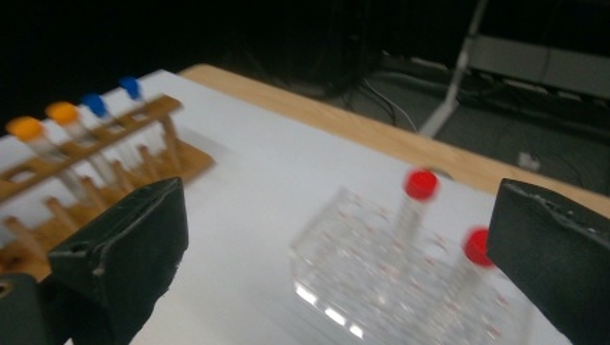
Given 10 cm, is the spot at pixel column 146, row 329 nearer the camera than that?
nope
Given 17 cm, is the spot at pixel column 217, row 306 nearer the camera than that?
nope
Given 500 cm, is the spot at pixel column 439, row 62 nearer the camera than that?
yep
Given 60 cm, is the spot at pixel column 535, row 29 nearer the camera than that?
nope
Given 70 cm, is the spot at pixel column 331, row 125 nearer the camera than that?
yep
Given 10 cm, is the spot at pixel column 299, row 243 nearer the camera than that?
nope
